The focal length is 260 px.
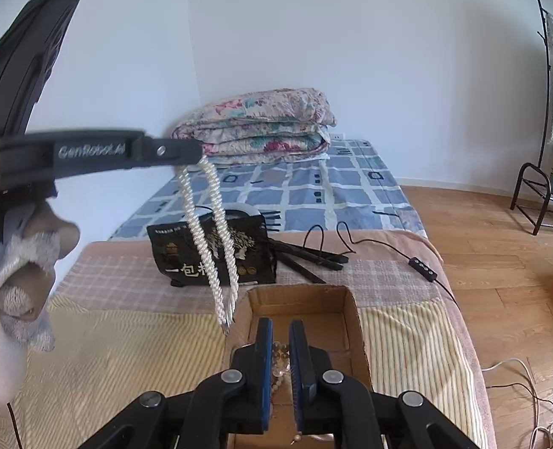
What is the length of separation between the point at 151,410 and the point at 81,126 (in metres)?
0.924

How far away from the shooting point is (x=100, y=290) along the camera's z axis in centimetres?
51.9

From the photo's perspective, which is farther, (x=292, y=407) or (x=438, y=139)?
(x=438, y=139)

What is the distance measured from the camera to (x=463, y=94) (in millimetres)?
1206

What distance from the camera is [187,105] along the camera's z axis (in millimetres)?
1344

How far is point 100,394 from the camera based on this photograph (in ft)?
0.956

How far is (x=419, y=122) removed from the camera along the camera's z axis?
1.390 metres

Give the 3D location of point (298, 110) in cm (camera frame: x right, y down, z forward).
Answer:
(9.2, -47.7, 100.7)

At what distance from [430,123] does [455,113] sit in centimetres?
20.9

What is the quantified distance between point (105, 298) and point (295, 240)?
0.475 meters

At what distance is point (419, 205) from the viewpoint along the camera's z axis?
136.5 centimetres

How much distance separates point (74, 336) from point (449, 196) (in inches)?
77.29

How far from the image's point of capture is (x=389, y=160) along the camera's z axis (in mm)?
1570

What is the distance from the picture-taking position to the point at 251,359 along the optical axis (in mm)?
83

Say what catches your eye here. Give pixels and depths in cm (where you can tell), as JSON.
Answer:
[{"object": "pale bead bracelet", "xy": [279, 361]}, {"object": "black snack bag", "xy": [217, 255]}, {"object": "cable controller", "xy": [424, 267]}, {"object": "open cardboard box", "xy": [294, 291], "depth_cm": 39.7}]

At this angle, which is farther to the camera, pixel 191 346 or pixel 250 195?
pixel 250 195

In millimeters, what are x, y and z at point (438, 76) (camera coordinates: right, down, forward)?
(985, -955, 1197)

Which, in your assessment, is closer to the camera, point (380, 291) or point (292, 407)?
point (292, 407)
